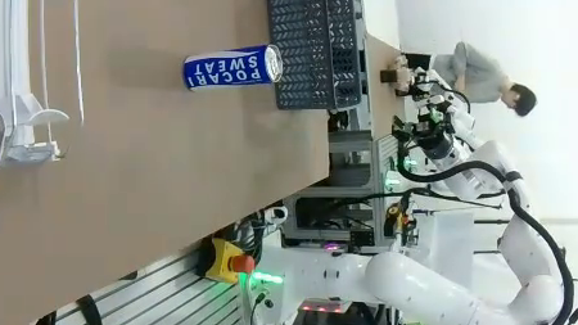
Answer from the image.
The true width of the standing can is 0.049 metres.
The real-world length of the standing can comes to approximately 0.141 metres.
